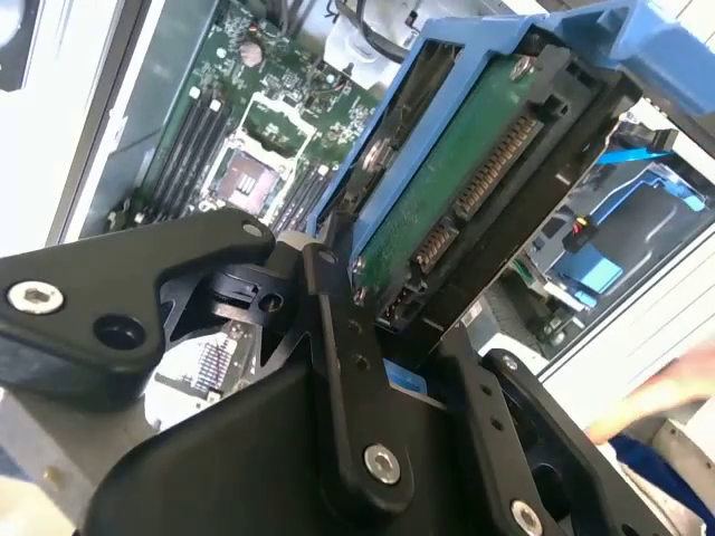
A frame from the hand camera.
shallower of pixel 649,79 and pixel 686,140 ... pixel 649,79
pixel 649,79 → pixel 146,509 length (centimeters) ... 10
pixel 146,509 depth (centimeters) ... 5
